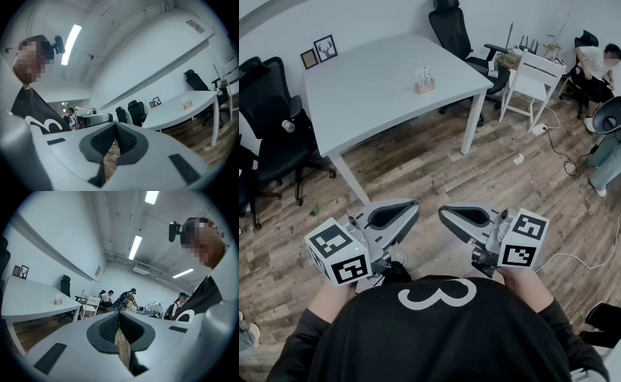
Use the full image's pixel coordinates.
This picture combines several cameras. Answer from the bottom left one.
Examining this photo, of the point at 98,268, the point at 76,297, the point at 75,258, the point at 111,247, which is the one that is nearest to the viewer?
the point at 75,258

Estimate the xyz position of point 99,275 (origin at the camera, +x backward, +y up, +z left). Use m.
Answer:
(-2.959, 0.586, 1.061)

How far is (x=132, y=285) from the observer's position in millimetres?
3212

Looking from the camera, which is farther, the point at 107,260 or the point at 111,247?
the point at 107,260

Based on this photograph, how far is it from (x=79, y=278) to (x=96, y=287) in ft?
4.680

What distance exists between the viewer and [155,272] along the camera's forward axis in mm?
2901

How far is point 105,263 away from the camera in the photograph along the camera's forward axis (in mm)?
3158

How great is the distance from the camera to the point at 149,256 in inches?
91.75

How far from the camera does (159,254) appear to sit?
2.006 meters

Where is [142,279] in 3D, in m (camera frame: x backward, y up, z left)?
(-3.282, 0.403, -1.410)

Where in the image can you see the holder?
(58, 300)

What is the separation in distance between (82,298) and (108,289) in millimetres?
1713

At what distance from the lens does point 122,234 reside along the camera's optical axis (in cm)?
168.7

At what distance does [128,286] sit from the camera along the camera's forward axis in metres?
3.196

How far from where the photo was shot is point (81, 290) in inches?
80.52

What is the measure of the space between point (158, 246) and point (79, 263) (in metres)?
2.890

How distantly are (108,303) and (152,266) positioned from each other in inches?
124.24

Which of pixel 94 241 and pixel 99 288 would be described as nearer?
pixel 94 241
